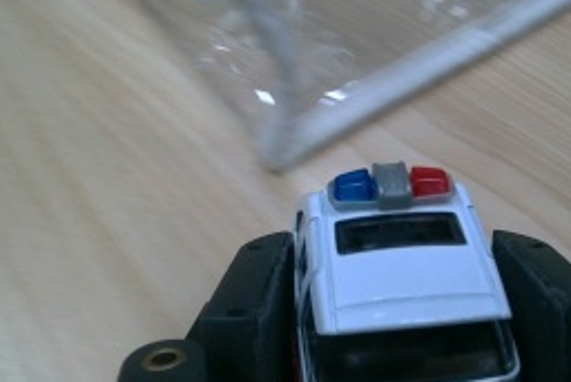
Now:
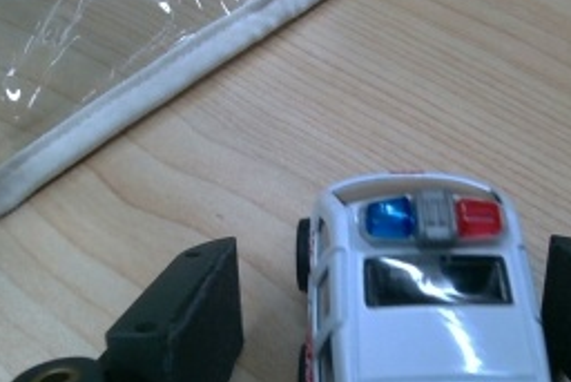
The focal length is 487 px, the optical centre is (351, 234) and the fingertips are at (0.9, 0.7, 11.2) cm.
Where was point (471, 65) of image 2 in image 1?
out of view
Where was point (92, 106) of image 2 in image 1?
[357, 92]
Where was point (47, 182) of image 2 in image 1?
[318, 149]
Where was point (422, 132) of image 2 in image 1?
out of view
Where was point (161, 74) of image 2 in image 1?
[410, 73]
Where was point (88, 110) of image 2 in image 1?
[354, 96]
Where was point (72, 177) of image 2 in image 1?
[336, 149]
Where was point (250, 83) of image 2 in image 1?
[476, 91]
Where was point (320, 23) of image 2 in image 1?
[531, 48]
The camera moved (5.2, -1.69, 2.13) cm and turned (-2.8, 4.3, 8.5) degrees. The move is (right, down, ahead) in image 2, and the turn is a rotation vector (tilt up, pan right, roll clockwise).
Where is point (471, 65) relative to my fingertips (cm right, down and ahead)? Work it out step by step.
Match in image 1: out of view, so can't triangulate
Estimated depth ≈ 15.0 cm
Right of the camera = (x − centre x) × depth ÷ focal length = (471 − 351) × 15.0 ÷ 487 = 3.7 cm
Down from the camera = (y − centre y) × depth ÷ focal length = (65 − 234) × 15.0 ÷ 487 = -5.2 cm
From the fingertips = (right, down, depth) − fingertips = (3.7, -5.2, 15.0) − (0.9, 0.7, 11.2) = (2.8, -5.9, 3.8) cm
Between the fingers? no
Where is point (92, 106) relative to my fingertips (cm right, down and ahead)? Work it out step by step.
Match in image 1: (357, 92)
Lens distortion: small
With the camera's turn undone = (357, 92) rotated by (2.8, -4.3, -8.5) degrees = (297, 69)
Parallax in x = 297 − 92 = 205 px
Pixels from centre = 297 − 351 = -54 px
Depth = (focal length × move right − pixels from centre × move ahead) ÷ parallax = (487 × 5.2 − (-54) × 2.13) ÷ 205 = (2532.4 − (-115.02)) ÷ 205 = 2647.42 ÷ 205 = 12.9 cm
Right of the camera = (x − centre x) × depth ÷ focal length = (92 − 351) × 12.9 ÷ 487 = -6.9 cm
Down from the camera = (y − centre y) × depth ÷ focal length = (106 − 234) × 12.9 ÷ 487 = -3.4 cm
From the fingertips = (right, down, depth) − fingertips = (-6.9, -3.4, 12.9) − (0.9, 0.7, 11.2) = (-7.8, -4.1, 1.7) cm
Between the fingers? no
